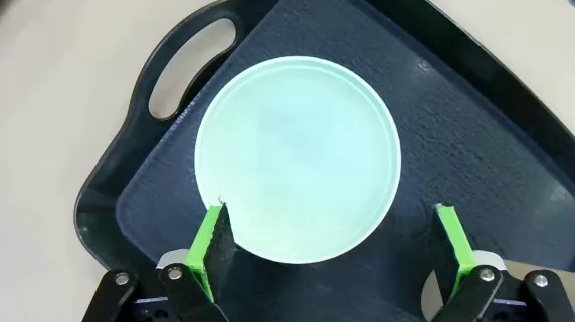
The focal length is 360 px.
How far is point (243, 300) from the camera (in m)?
0.23
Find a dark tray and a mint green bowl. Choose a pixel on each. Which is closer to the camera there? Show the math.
Dark tray: at (486, 150), depth: about 26.9 cm
Mint green bowl: at (298, 146), depth: about 19.6 cm
Comparison: 19.6 < 26.9
Closer to the camera: mint green bowl
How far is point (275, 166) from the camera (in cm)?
19.4
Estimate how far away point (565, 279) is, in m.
0.13
